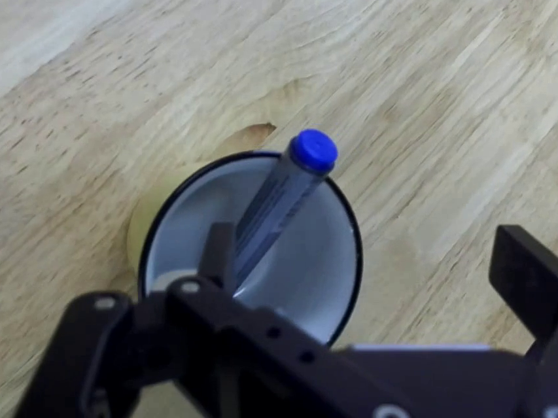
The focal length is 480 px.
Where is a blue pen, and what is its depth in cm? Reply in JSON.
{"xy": [304, 165], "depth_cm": 18.6}
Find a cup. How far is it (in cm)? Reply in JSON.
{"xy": [304, 281], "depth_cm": 23.5}
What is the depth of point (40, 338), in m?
0.240
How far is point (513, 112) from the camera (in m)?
0.365
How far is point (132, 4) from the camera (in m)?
0.249
